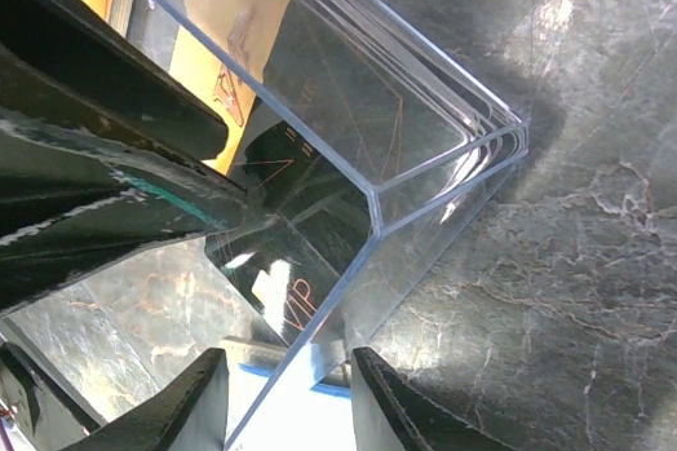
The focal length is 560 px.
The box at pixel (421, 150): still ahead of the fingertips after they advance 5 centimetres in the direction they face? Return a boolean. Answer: False
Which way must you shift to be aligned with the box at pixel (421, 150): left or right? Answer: Right
